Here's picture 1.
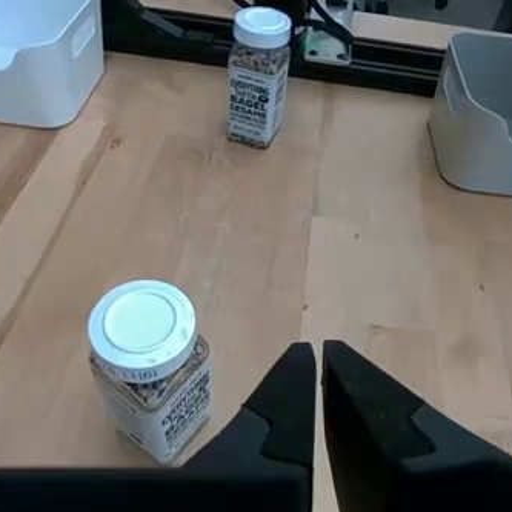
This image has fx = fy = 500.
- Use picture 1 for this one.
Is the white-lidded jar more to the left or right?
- left
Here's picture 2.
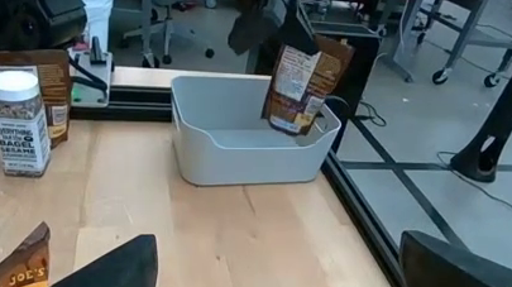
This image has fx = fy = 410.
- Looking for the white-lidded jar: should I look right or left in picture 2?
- left
